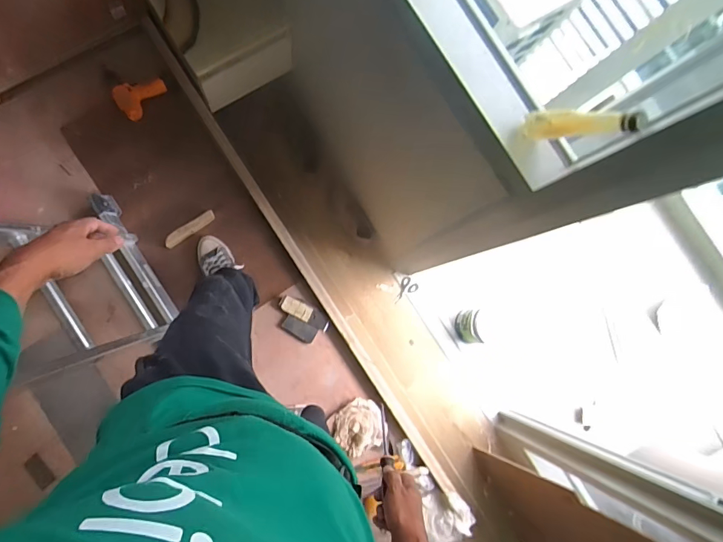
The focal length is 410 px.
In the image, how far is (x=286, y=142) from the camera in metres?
1.709

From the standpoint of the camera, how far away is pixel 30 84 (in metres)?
1.289

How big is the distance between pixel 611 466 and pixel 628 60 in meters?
1.366

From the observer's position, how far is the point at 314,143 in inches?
67.18

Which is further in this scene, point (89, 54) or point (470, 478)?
point (470, 478)

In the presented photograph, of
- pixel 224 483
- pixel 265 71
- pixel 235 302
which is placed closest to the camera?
pixel 224 483

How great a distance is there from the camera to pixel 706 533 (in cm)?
112.3

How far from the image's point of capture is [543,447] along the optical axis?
67.52 inches

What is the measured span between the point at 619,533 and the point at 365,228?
1.333 metres

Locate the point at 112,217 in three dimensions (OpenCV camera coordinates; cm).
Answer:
(-80.4, -17.4, 126.6)

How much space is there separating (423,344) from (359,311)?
0.322 meters

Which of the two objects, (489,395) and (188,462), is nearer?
(188,462)

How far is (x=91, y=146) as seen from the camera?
1326 mm

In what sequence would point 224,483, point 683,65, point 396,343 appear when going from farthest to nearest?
point 396,343
point 683,65
point 224,483

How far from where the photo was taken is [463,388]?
1882 millimetres

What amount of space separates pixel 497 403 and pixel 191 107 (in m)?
1.720

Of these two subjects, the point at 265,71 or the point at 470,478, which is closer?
the point at 265,71

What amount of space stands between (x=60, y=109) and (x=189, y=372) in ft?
4.212

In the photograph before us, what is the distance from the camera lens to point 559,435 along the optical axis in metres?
1.598

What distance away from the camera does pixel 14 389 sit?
47.31 inches

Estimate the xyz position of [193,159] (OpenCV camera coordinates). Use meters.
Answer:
(-0.577, -0.383, 1.371)

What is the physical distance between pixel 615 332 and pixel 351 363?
1496mm

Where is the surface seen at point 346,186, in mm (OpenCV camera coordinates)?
(-67, -356, 1729)
